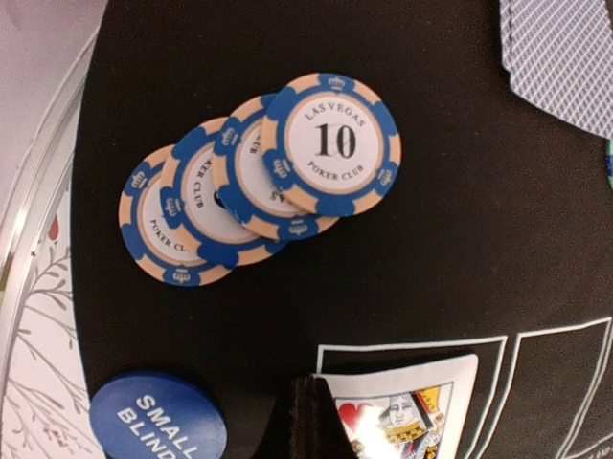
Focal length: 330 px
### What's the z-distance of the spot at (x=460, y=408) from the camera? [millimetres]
Approx. 99mm.

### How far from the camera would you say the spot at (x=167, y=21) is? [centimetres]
Approx. 7.9cm.

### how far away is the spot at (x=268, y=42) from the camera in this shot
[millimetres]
Approx. 82mm.

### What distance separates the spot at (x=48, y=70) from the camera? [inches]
Approx. 3.2in.

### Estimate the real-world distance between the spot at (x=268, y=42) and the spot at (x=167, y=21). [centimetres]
Approx. 3.3cm.

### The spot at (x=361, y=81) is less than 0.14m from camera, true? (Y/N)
Y.

